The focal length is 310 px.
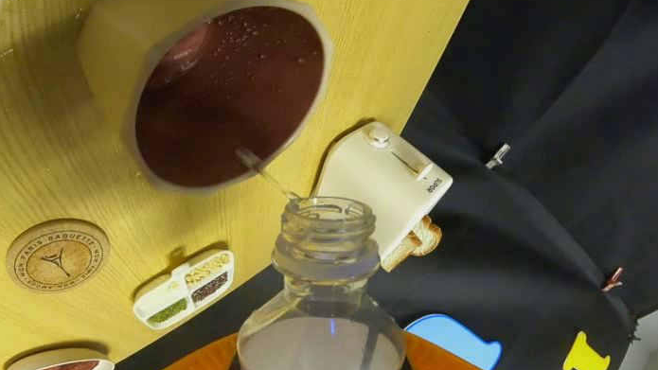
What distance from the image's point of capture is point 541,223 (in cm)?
88.3

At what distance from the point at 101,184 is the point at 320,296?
18.2cm

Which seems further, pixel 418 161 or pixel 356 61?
pixel 418 161

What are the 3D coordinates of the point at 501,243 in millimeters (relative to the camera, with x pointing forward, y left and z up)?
(829, -528, -198)

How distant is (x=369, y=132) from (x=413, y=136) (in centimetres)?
65.5

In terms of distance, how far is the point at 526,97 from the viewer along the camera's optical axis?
79.7 centimetres

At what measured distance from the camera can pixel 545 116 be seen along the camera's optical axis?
30.79 inches

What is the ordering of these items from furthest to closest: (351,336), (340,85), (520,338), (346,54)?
(520,338) → (340,85) → (346,54) → (351,336)

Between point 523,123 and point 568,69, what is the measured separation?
0.273 metres

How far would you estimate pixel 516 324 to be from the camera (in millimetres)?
671

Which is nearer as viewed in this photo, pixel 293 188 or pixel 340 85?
pixel 340 85

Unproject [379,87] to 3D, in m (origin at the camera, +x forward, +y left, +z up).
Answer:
(0.423, -0.072, 0.161)

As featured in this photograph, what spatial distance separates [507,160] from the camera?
93.9cm

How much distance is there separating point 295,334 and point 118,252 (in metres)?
0.229

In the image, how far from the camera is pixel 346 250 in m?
0.091

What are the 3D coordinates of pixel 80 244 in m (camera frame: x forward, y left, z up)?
(0.184, 0.197, -0.051)

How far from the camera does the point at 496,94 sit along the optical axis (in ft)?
2.826

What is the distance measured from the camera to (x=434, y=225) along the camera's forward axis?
0.461 metres

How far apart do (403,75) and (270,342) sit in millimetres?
471

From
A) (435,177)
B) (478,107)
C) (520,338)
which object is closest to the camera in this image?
(435,177)

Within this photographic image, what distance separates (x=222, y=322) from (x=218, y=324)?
0.44 inches

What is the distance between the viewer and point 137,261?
0.263m

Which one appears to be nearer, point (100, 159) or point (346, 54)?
point (100, 159)
